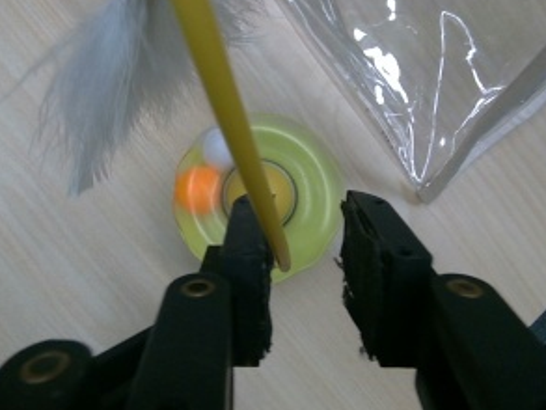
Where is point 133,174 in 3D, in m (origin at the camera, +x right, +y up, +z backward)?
(-0.083, 0.018, -0.239)

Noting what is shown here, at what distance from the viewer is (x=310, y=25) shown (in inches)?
10.30

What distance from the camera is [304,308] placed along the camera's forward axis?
0.849 ft

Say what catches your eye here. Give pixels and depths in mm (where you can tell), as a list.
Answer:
- soft grey feather (109, 88)
- yellow-green toy disc (306, 194): 199 mm

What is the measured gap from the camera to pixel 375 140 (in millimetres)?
270

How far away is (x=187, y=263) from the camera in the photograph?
245 mm

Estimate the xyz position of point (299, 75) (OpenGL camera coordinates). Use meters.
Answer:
(0.017, 0.084, -0.260)

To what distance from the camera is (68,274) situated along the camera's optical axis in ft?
0.761

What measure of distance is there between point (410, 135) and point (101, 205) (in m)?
0.203

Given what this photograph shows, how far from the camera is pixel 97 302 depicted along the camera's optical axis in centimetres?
23.5

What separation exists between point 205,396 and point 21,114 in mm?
235

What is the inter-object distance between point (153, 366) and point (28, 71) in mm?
234

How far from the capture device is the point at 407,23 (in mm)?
276

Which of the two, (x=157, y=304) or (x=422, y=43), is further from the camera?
(x=422, y=43)

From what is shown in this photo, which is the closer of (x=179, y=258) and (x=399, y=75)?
(x=179, y=258)

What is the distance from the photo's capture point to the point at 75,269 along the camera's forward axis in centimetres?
23.3

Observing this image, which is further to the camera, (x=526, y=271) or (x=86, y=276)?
(x=526, y=271)

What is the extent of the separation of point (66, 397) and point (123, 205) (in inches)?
7.79
